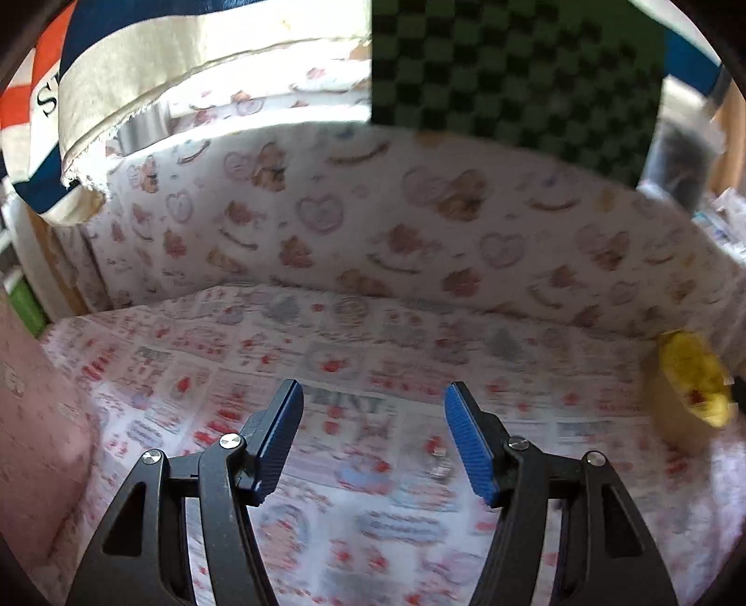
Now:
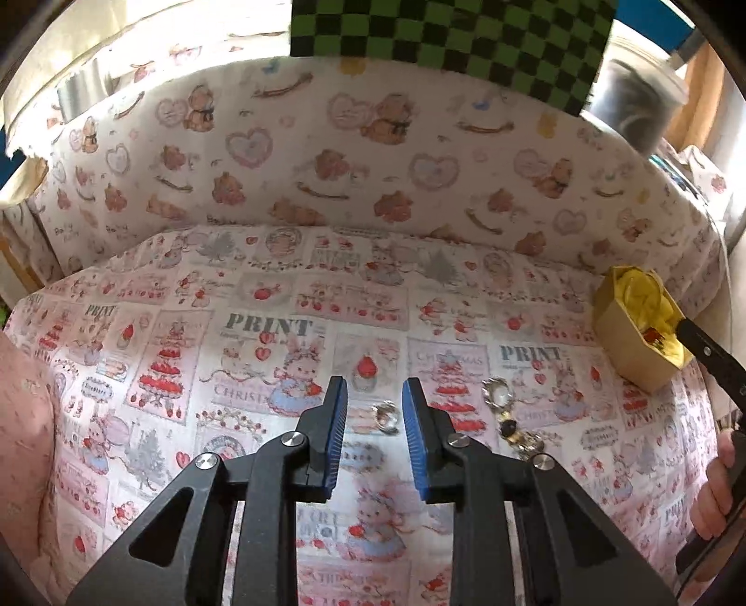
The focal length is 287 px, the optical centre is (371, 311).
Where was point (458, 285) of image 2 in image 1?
[519, 363]
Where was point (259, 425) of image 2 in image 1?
[324, 497]
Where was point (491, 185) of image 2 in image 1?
[554, 262]
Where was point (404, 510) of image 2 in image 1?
[459, 580]
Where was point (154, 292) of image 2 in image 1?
[213, 347]
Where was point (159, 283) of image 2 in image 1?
[219, 339]
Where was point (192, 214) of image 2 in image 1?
[255, 271]
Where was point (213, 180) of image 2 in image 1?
[281, 242]
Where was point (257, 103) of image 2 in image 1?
[331, 169]
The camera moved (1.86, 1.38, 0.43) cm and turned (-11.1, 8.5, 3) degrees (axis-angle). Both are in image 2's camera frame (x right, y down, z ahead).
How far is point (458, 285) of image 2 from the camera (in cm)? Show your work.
Match in image 1: (519, 363)
Lens distortion: too large to triangulate
Depth by eye ~ 20.4 cm
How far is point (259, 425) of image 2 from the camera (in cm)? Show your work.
Match in image 1: (324, 497)
Lens distortion: too large to triangulate
Depth by eye ~ 13.0 cm
